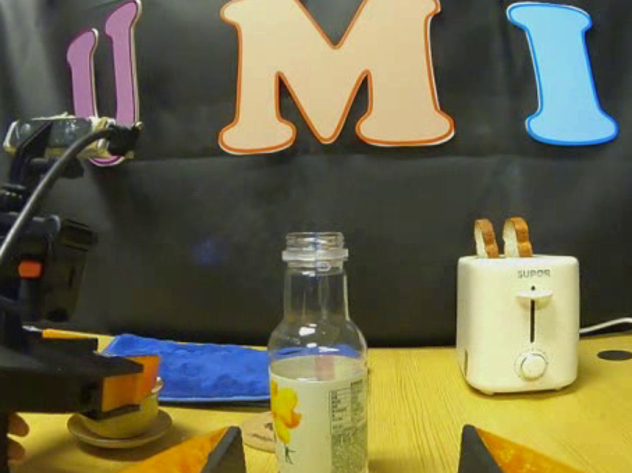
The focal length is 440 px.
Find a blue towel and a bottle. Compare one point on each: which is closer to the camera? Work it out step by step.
Blue towel: pixel (216, 373), depth ≈ 47.2 cm
Bottle: pixel (315, 341), depth ≈ 24.9 cm
Compare the depths: 24.9 < 47.2
Closer: bottle
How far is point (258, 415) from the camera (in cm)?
41.2
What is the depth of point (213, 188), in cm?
67.9
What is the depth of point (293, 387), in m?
0.244
